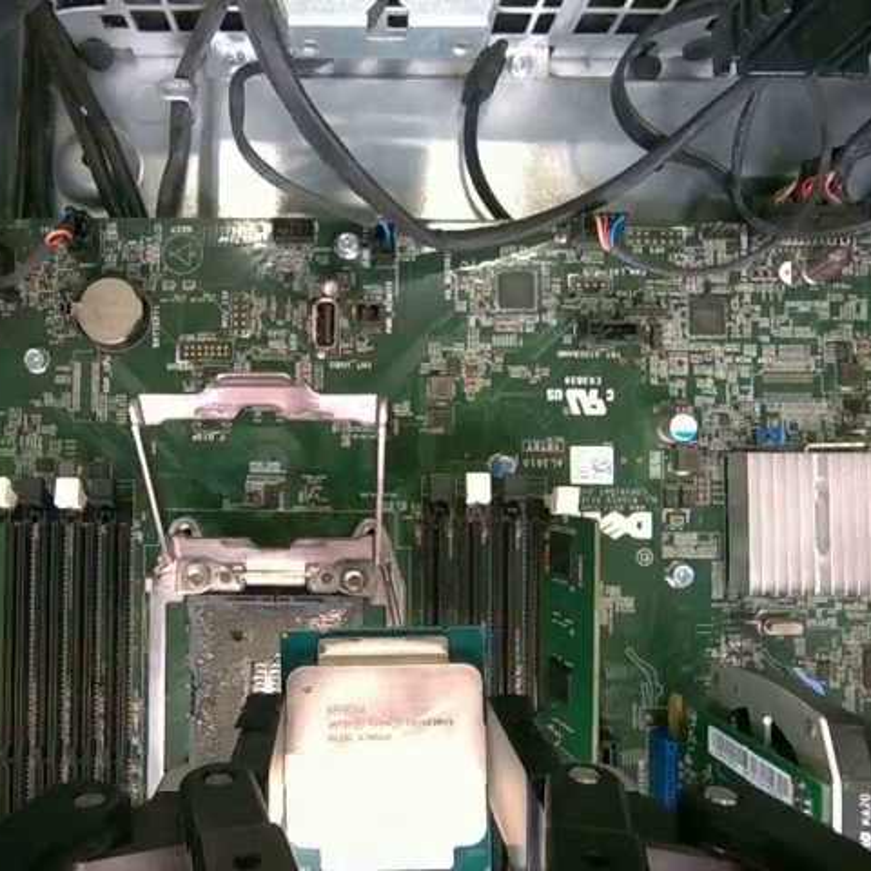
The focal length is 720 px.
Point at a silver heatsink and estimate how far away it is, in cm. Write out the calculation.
Location: (810, 516)
Edges: (813, 452), (813, 594)
Span in the image = 594 - 452 = 142 px
Actual span ≈ 4.1 cm
Depth = focal length * actual span / span in the image = 720 * 4.1 / 142 = 20.8 cm
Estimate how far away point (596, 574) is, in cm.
18.1
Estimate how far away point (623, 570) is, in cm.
21.5
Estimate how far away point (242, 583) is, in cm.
21.1
